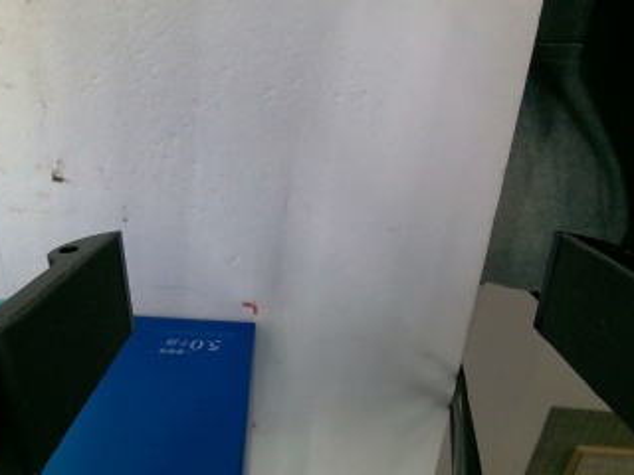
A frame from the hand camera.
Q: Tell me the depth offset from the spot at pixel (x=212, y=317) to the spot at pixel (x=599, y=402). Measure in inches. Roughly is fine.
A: 33 inches
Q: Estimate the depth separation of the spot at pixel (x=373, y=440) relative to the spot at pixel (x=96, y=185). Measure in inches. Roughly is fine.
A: 3 inches
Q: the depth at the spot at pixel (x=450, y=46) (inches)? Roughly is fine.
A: 9 inches
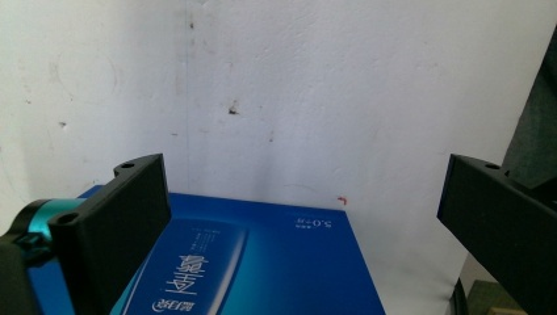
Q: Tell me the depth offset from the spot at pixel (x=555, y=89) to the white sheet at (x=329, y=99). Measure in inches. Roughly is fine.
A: -3 inches
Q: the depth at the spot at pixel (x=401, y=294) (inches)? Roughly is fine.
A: 12 inches
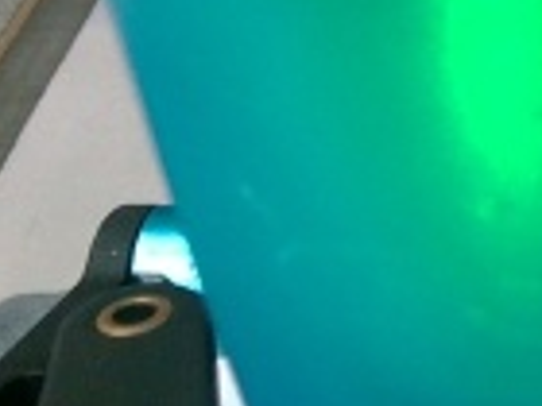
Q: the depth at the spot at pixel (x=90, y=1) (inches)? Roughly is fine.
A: 58 inches
